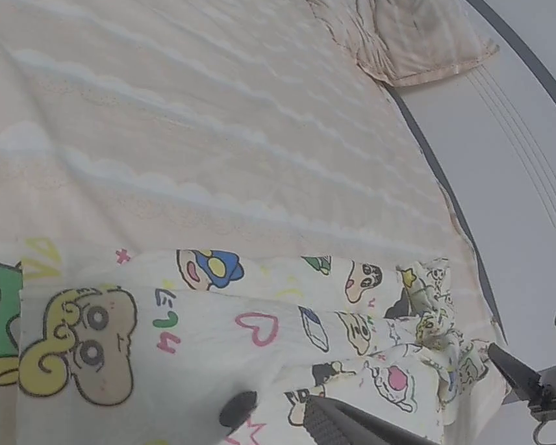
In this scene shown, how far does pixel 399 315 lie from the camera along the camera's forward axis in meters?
0.353

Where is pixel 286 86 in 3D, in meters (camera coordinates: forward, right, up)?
(0.436, 0.018, 0.175)

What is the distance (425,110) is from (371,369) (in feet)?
3.387

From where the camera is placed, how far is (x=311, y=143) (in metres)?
0.400

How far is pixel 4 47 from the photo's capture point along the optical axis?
0.145 meters

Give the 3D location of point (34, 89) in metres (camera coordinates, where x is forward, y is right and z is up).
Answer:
(0.151, -0.132, 0.081)

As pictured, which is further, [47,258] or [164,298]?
[164,298]

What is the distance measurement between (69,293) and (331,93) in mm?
571

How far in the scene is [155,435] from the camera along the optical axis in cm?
9.5

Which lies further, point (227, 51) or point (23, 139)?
point (227, 51)

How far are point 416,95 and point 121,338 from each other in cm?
120.9

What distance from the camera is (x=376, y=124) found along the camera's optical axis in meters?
0.731

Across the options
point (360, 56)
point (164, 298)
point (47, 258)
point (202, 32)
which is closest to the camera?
point (47, 258)

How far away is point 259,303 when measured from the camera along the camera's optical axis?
171 mm

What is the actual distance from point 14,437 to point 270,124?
0.328m

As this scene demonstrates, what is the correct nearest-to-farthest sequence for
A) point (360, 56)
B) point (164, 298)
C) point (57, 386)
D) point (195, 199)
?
point (57, 386), point (164, 298), point (195, 199), point (360, 56)

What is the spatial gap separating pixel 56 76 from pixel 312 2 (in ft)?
3.320

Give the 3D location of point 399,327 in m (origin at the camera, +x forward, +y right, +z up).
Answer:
(0.324, 0.119, -0.095)

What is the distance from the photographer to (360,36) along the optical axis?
39.63 inches

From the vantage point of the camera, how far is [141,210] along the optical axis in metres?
0.173

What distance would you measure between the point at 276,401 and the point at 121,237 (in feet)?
0.380

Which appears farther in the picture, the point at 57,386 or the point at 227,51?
the point at 227,51

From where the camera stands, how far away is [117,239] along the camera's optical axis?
0.150 metres
